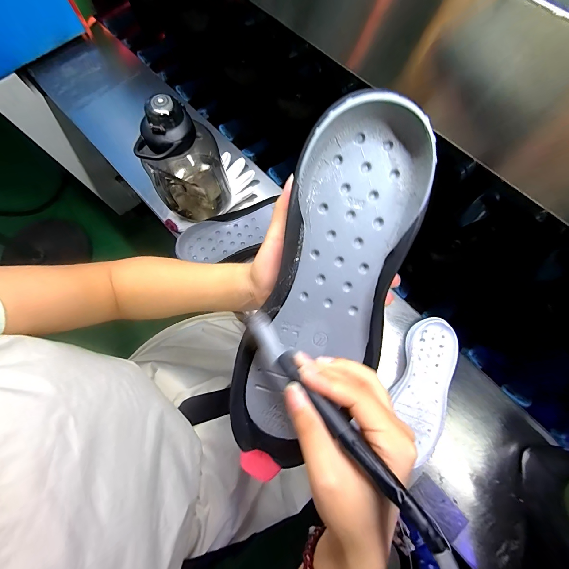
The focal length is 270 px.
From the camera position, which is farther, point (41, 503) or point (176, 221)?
point (176, 221)

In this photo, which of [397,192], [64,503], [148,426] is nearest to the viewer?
[64,503]

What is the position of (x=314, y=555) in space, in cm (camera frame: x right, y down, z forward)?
(2.3, 19.7, 20.7)

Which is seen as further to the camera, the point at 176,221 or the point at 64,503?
the point at 176,221

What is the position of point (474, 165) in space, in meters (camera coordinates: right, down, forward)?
(0.436, -0.274, 0.619)

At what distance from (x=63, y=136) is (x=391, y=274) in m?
1.104

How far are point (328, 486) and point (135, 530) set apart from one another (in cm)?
13.5

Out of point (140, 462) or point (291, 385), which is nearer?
point (291, 385)

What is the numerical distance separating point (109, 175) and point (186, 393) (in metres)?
1.026

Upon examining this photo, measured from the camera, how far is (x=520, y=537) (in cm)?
40.7

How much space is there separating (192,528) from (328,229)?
33.9 cm

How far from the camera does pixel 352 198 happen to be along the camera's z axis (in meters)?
0.218

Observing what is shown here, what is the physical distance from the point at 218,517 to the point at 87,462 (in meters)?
0.223

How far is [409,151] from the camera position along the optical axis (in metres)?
0.204

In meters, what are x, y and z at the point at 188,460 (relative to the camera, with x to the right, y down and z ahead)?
(-0.094, 0.173, 0.276)

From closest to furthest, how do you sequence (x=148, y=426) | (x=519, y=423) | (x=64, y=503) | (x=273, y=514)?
1. (x=64, y=503)
2. (x=148, y=426)
3. (x=273, y=514)
4. (x=519, y=423)

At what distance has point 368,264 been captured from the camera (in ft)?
0.738

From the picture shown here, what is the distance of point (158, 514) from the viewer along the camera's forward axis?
0.216 m

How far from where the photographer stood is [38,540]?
0.132 metres

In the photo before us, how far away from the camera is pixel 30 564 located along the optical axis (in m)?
0.127

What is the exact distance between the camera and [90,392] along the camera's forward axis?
202 millimetres

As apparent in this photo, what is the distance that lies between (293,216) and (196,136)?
310 mm

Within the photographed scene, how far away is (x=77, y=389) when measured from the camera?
0.194 m
